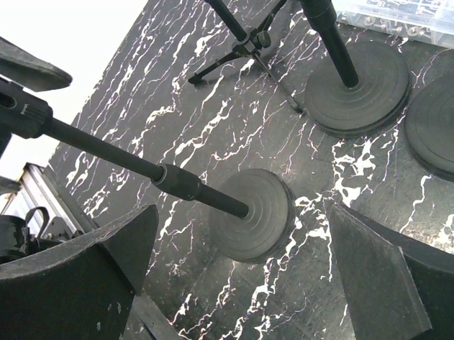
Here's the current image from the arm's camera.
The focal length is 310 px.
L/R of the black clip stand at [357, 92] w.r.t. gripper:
Right
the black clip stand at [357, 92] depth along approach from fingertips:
7.5 in
